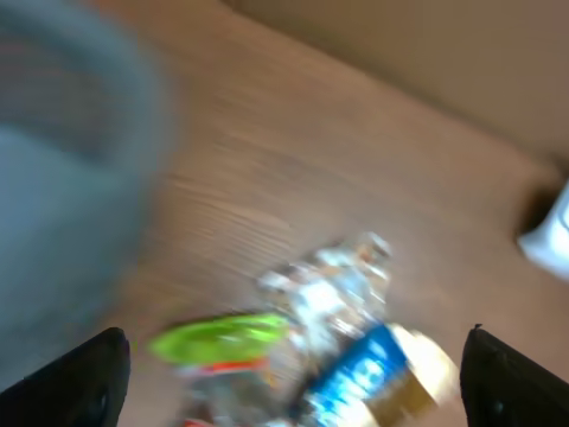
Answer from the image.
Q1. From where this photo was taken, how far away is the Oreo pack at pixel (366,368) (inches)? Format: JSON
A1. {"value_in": 16.5}

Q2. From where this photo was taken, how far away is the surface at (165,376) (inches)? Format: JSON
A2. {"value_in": 17.4}

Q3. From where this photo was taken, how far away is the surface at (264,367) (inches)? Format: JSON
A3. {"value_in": 17.7}

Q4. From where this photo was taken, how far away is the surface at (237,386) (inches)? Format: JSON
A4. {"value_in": 15.7}

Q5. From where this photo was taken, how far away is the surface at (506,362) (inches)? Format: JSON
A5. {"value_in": 2.9}

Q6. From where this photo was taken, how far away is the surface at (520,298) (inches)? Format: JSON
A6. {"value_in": 21.0}

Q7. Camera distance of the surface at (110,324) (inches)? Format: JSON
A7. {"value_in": 17.4}

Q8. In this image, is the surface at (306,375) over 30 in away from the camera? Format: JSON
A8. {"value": false}

